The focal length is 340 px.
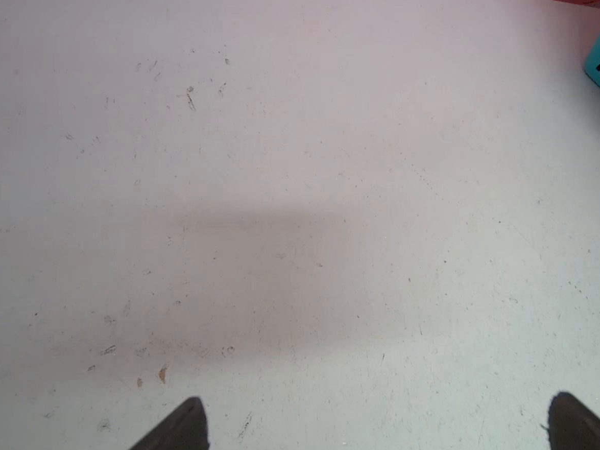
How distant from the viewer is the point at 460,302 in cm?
25.3

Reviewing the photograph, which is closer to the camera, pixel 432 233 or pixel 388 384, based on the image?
pixel 388 384

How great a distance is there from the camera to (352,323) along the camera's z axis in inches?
9.68

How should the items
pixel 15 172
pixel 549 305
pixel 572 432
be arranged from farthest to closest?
1. pixel 15 172
2. pixel 549 305
3. pixel 572 432

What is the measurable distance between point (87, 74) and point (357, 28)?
24.7cm

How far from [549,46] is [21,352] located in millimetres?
570

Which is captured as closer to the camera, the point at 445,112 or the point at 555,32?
the point at 445,112

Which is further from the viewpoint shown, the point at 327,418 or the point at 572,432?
the point at 327,418

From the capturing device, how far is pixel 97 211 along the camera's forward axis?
27.1cm

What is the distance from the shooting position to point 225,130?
0.993ft

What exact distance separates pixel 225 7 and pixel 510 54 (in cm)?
32.2

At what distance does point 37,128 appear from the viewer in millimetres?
293

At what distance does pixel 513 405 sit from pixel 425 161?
0.200 m

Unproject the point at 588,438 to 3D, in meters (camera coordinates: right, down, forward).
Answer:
(0.065, 0.045, 0.066)

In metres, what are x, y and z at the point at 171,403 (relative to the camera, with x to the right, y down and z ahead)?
(-0.073, 0.100, 0.226)

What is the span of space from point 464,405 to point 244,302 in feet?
0.558

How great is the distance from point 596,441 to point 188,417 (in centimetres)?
9.6

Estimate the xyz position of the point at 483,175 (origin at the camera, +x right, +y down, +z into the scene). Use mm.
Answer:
(177, -45, 300)

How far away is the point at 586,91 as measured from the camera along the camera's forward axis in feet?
1.169

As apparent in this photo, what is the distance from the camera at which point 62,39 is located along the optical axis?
32.7 cm

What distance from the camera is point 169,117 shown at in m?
0.304

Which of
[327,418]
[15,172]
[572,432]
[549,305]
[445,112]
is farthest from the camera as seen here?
[445,112]

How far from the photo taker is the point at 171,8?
1.149 feet
